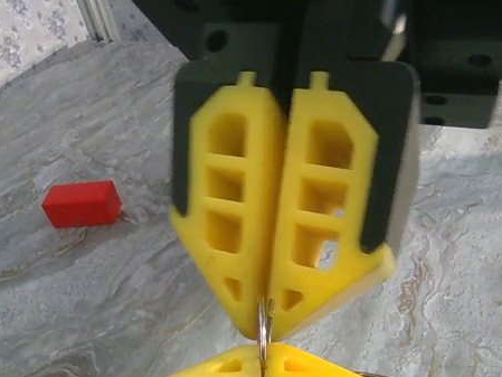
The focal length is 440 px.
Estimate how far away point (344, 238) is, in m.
0.097
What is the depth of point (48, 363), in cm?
30.3
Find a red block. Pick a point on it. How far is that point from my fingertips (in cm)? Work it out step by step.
Where the fingertips would meet: pixel (259, 370), depth ≈ 9.3 cm
Red block: pixel (83, 204), depth ≈ 38.8 cm
Forward = object depth - fingertip depth = 38.8 - 9.3 = 29.5 cm
Right of the fingertips ≈ -15.2 cm
Down from the fingertips ≈ -3.6 cm
Total distance = √(forward² + right² + down²) = √(29.5² + (-15.2)² + (-3.6)²) = 33.4 cm
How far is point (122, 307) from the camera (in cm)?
33.2
